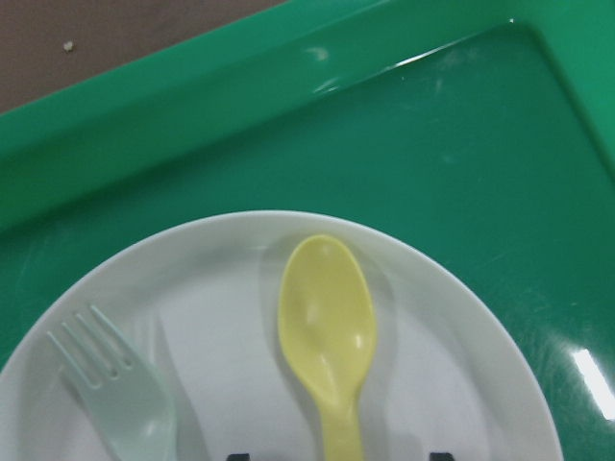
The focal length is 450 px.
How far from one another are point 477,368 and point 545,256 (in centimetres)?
5.2

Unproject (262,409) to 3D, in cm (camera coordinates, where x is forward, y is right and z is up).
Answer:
(15.6, -1.6, -6.2)

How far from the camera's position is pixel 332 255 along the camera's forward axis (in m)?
0.16

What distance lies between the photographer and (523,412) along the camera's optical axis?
0.512 ft

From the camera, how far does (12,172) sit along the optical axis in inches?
5.82

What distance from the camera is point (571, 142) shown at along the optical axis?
18.0cm

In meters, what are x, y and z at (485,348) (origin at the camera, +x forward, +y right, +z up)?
(0.159, 0.064, -0.041)

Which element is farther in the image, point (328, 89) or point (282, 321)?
point (328, 89)

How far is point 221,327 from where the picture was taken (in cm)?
15.9

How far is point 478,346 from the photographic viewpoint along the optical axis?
16.0cm

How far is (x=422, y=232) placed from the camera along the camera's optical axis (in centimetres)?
17.3

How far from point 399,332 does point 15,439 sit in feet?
0.45

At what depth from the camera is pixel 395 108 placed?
0.18 m

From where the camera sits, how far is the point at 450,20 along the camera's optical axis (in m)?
0.17

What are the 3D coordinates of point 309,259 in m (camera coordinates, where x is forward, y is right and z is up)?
(0.156, 0.001, -0.010)

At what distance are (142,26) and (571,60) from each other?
0.17m

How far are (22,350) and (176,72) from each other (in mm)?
107

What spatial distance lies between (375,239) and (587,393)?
0.327 feet

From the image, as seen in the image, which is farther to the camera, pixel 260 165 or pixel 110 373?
pixel 260 165

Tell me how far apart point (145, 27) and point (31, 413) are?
0.15 m

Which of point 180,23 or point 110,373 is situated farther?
point 180,23
